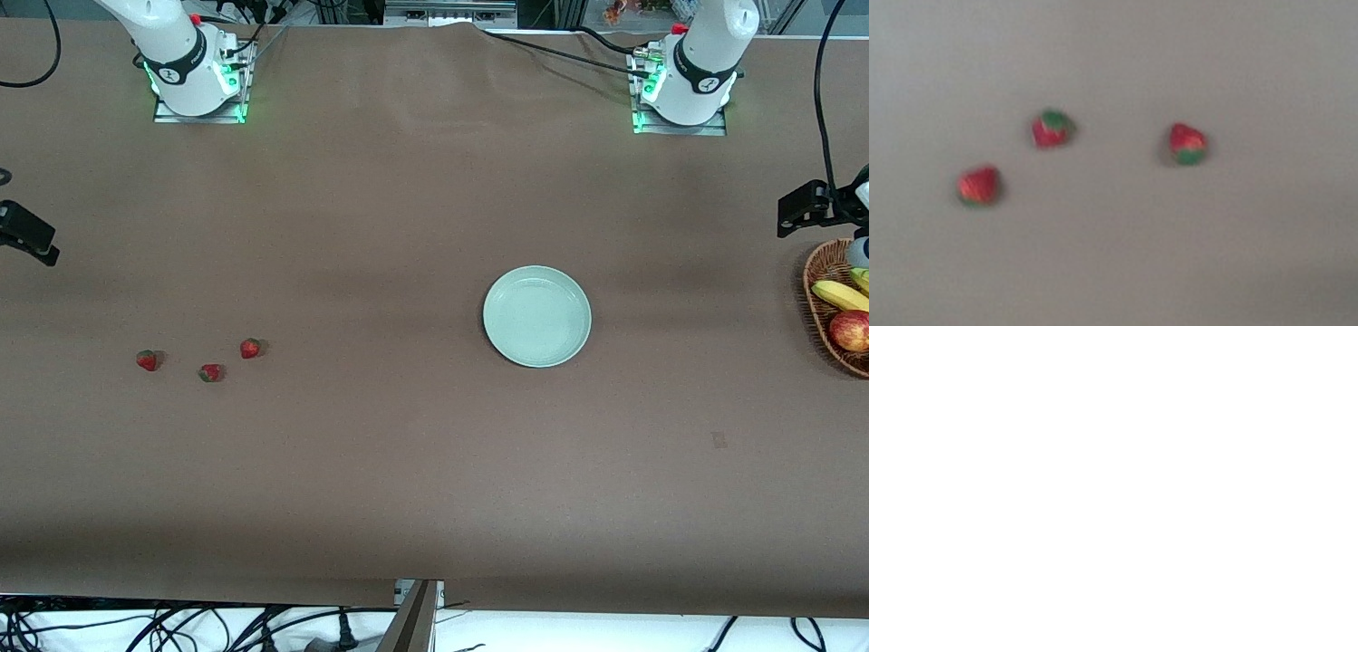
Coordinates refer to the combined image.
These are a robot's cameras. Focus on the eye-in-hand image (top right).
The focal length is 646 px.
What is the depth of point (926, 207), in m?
0.589
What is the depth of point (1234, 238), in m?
0.586
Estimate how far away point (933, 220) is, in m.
0.590
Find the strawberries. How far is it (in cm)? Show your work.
Position in the image: (979, 183)
Endpoints: (956, 185), (1003, 185)
Size in the image = 1003 - 956 = 47 px
Actual size ≈ 4.1 cm
Distance = focal length · actual size / size in the image = 646 · 4.1 / 47 = 56.4 cm
